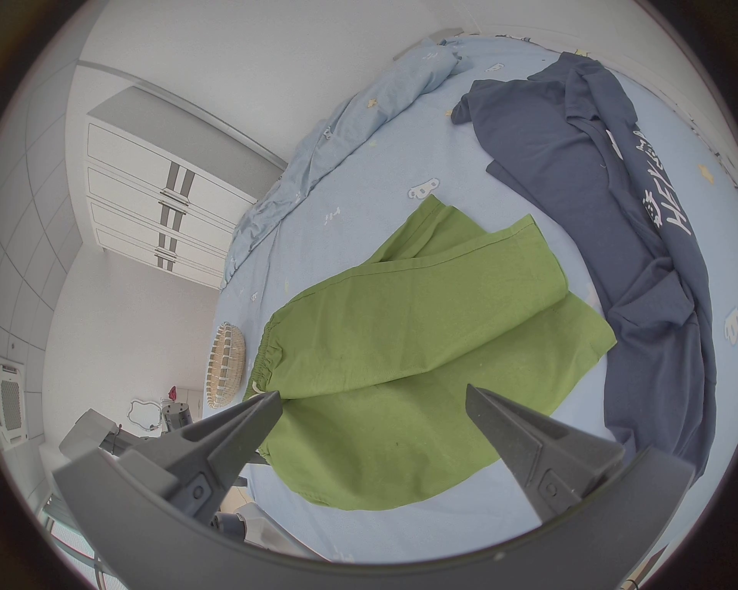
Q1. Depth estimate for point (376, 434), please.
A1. About 20.1 centimetres

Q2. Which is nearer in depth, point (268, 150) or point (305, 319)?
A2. Point (305, 319)

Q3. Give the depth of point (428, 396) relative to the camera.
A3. About 17.9 centimetres

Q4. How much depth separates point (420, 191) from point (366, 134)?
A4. About 17.6 centimetres

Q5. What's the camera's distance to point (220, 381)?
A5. About 40.5 centimetres

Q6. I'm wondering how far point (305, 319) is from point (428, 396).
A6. About 23.2 centimetres

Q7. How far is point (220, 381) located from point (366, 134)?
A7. About 75.5 centimetres

